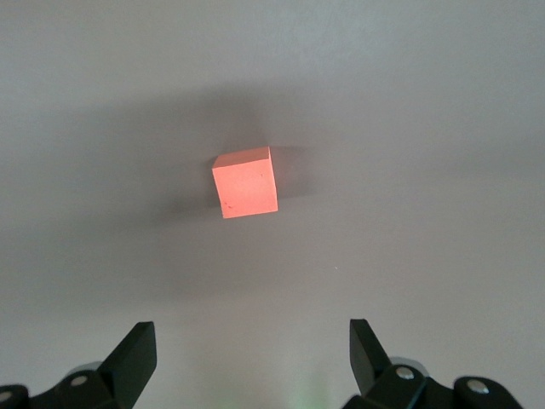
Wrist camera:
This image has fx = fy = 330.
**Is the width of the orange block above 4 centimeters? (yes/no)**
yes

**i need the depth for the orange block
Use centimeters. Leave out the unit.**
35

